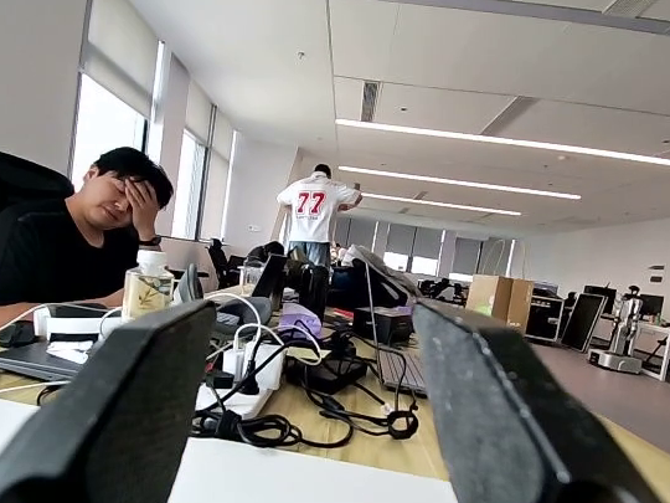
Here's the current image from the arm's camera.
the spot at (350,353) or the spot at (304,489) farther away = the spot at (350,353)
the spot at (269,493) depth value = 0.338 m
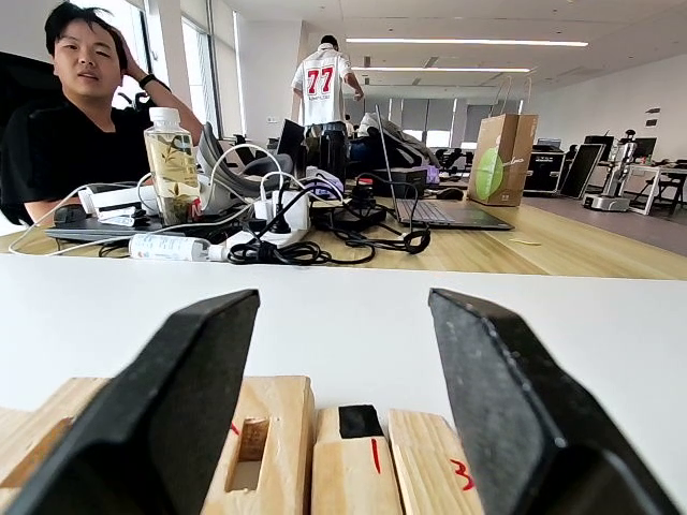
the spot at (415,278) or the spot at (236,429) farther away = the spot at (415,278)
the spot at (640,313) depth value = 0.336 m
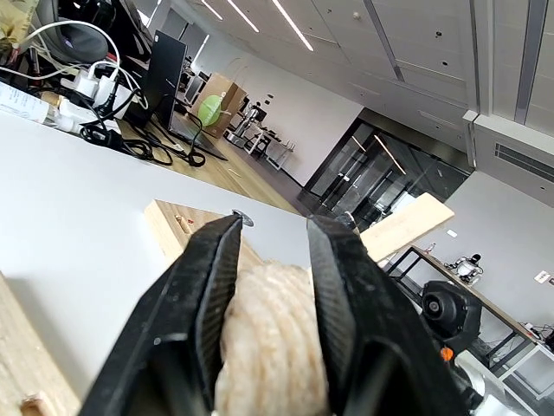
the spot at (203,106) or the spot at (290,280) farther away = the spot at (203,106)
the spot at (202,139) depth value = 1.019 m
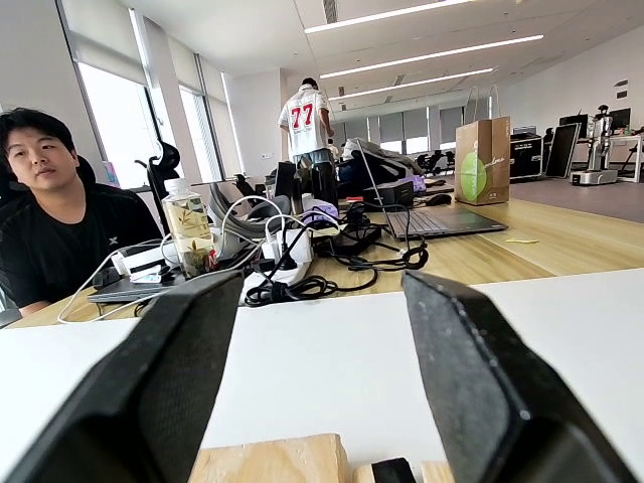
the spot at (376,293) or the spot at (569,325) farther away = the spot at (376,293)
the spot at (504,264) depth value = 0.506 m
